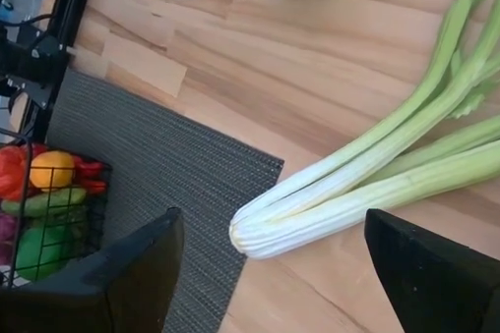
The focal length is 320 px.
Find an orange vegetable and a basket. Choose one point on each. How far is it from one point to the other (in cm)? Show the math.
Orange vegetable: at (1, 163), depth ≈ 43.9 cm
Basket: at (40, 232), depth ≈ 42.2 cm
Difference in the image plane ≈ 11.3 cm
Depth difference = 43.9 − 42.2 = 1.7 cm
Straight-line distance = √(difference in the image plane² + depth difference²) = √(11.3² + 1.7²) = 11.4 cm
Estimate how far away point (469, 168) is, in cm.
22.3
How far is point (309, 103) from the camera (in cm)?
31.3
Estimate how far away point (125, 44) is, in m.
0.489
